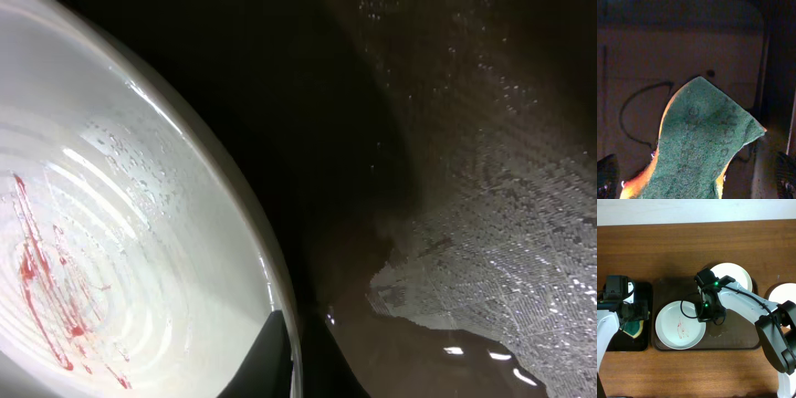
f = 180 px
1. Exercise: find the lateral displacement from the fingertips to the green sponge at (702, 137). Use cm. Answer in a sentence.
The sideways correction needed to align the end effector with the green sponge at (702, 137) is 0.4 centimeters to the right.
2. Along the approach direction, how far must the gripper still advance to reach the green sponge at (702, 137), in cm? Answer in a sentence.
Moving straight along its axis, the tool tip reaches the level of the green sponge at (702, 137) after 3.5 centimeters.
